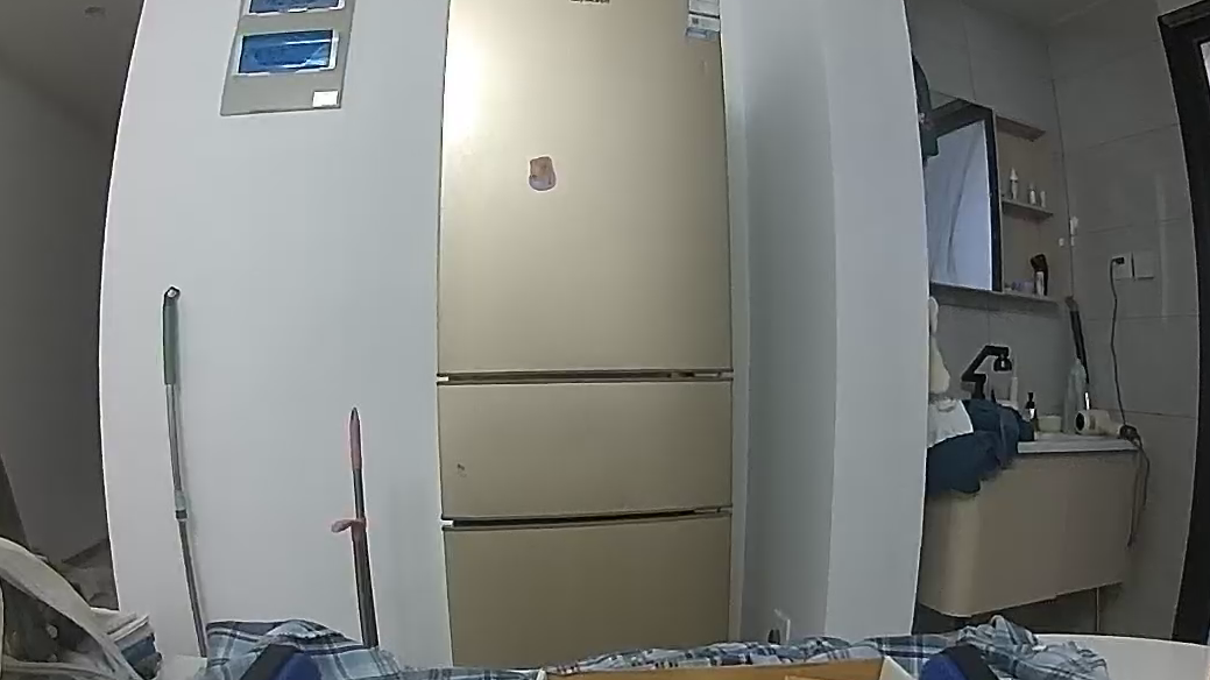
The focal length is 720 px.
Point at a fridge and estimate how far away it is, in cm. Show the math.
Position in the image: (586, 232)
Edge pixels: (438, 310), (730, 310)
Size in pixels = 730 - 438 = 292 px
True size: about 51.7 cm
Distance = focal length * true size / size in pixels = 720 * 51.7 / 292 = 127.5 cm
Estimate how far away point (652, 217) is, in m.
1.231
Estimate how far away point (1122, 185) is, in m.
1.795
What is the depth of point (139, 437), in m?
1.512
